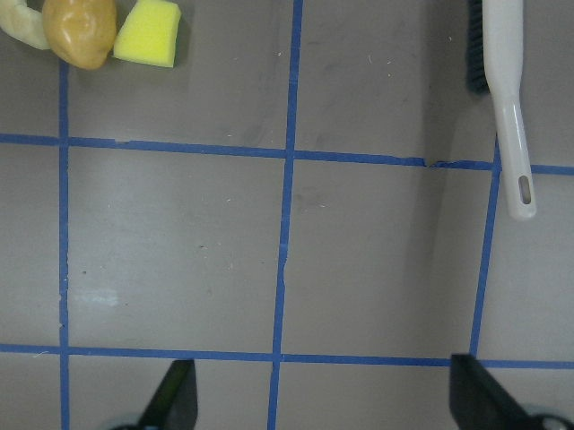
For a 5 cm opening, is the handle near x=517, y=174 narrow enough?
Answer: Yes.
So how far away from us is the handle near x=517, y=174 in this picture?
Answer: Close to 39.1 cm.
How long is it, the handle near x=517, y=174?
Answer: About 11.8 cm.
